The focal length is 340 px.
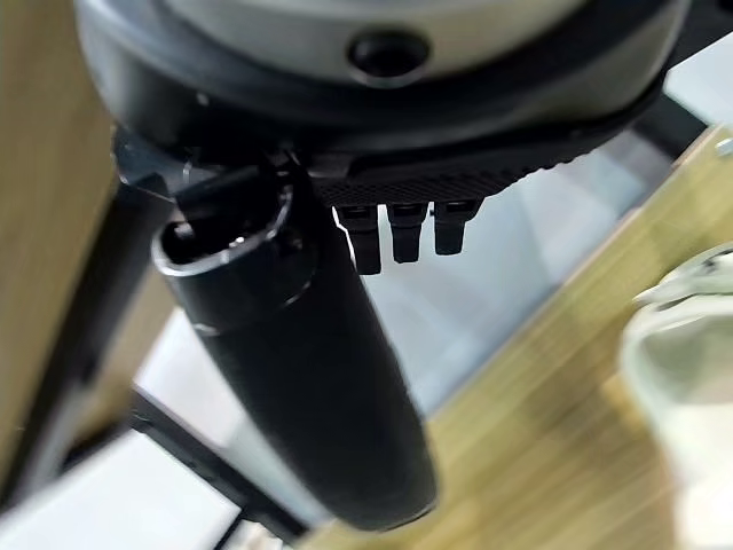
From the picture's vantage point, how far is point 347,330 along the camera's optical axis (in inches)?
2.41

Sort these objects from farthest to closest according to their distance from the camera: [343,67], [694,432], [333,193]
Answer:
[694,432], [333,193], [343,67]

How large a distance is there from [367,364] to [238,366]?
0.023 m

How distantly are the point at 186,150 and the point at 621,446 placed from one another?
0.957 ft

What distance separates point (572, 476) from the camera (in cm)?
24.1

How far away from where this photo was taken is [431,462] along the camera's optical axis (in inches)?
3.64

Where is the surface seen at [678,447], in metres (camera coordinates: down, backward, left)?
(0.096, -0.200, -0.182)

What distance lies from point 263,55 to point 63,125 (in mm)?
156

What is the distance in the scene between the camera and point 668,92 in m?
0.217

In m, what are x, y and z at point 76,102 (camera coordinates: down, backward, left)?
(-0.073, -0.140, 0.118)

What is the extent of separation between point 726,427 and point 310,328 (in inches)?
9.98

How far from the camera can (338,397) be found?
65 mm

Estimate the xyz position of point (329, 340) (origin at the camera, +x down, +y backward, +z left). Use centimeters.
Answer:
(1.0, -6.0, 0.6)

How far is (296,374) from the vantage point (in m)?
0.061

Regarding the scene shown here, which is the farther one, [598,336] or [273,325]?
[598,336]

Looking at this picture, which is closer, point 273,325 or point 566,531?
point 273,325

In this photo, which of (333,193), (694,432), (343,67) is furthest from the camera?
(694,432)

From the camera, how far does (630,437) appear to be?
0.740 feet

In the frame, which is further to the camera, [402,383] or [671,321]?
[671,321]

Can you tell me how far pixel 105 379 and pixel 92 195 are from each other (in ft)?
0.663

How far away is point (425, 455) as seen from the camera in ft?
0.291

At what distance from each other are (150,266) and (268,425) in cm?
22.2

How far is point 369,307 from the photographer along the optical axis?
0.067 metres
